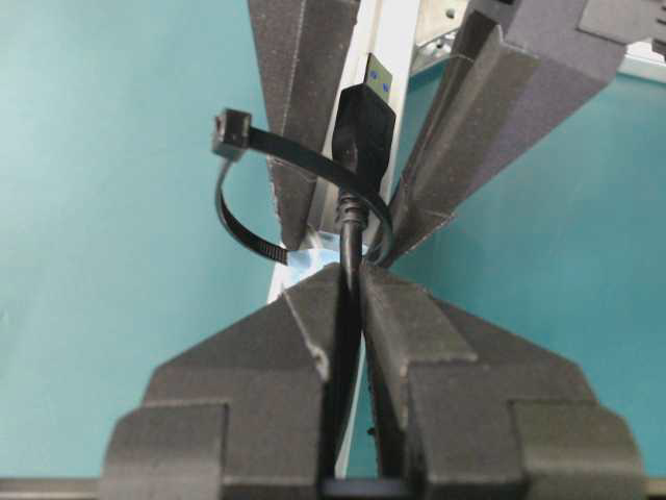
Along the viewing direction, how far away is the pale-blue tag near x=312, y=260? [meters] 0.18 m
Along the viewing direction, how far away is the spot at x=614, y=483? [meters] 0.08 m
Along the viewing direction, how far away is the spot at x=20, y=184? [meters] 0.22 m
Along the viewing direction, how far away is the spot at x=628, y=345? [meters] 0.22 m
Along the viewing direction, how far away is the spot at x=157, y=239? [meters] 0.22 m
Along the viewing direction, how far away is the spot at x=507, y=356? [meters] 0.09 m
